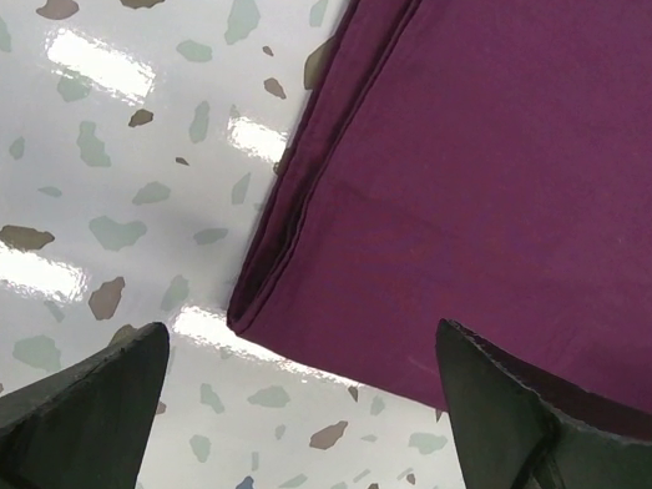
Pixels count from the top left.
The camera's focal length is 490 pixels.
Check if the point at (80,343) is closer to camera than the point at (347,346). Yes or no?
yes
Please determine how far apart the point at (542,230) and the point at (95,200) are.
228 mm
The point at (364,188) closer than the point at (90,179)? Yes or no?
no
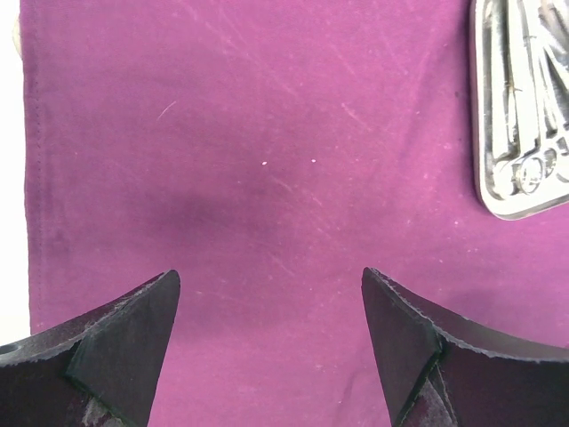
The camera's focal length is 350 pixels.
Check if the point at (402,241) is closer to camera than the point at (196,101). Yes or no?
no
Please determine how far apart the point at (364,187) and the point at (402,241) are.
48 mm
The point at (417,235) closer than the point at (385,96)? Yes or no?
no
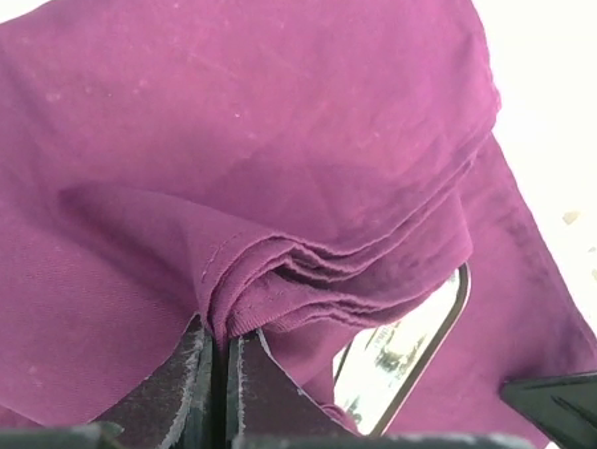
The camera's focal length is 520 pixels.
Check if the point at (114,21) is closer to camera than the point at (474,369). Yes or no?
yes
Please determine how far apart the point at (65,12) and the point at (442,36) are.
170 mm
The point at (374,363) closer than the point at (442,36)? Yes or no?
no
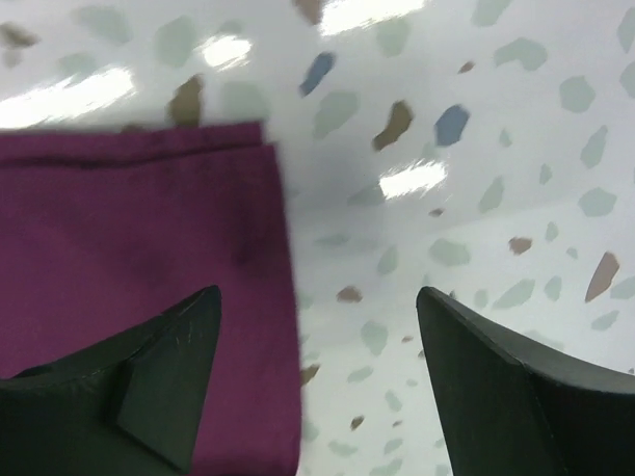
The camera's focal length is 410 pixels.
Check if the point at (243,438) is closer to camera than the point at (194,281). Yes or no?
no
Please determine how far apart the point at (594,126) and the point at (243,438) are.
221 mm
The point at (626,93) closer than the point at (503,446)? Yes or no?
no
